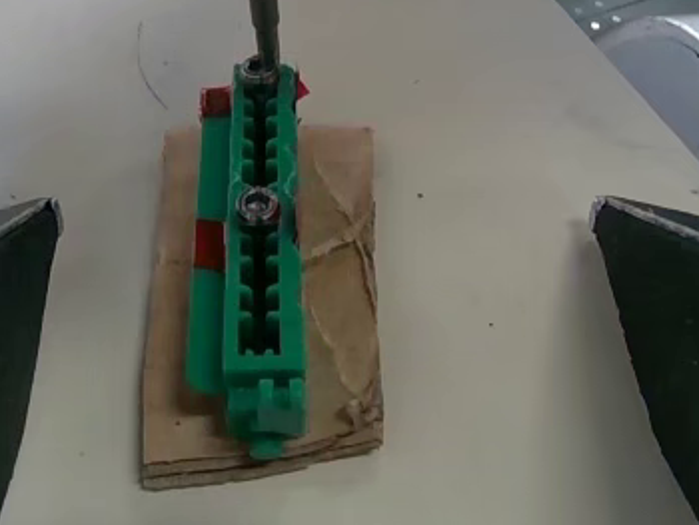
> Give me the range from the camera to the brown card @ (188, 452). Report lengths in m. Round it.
0.09 m, roughly.
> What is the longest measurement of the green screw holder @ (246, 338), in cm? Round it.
It measures roughly 5 cm.
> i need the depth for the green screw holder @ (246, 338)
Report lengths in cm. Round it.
That's 9 cm.
